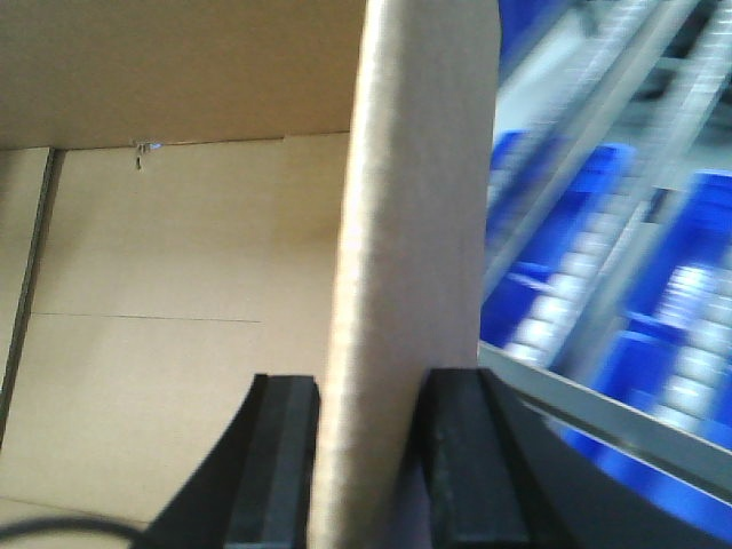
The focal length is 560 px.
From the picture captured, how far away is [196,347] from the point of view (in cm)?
35.9

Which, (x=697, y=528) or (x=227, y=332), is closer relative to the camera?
(x=697, y=528)

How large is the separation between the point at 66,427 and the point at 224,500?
1.173ft

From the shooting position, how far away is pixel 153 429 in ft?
1.158

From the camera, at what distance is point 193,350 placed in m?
0.359

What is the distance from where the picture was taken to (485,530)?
0.071 meters

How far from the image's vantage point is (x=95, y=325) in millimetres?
393

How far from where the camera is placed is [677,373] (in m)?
0.508

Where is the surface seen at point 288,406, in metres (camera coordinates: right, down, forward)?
(-0.013, 0.026, 0.099)

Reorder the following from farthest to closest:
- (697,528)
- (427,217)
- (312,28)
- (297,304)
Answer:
(297,304) → (312,28) → (427,217) → (697,528)

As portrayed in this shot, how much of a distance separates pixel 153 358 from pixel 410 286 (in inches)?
11.93

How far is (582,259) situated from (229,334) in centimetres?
40.4

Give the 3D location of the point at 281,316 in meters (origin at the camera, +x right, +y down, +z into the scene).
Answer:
(-0.053, 0.037, 0.355)

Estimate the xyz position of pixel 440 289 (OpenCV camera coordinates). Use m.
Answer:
(0.017, 0.008, 0.131)

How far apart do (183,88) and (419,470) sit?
0.882 ft

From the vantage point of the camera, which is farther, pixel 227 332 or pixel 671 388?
pixel 671 388

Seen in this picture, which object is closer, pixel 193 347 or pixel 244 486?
pixel 244 486

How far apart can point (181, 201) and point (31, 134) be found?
124 mm

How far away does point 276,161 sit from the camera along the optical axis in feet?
1.242

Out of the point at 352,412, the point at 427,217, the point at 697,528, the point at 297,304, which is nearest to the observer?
the point at 697,528

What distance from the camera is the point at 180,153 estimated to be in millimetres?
395

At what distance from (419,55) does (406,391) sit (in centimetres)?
6.2

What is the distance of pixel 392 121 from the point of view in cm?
9.6
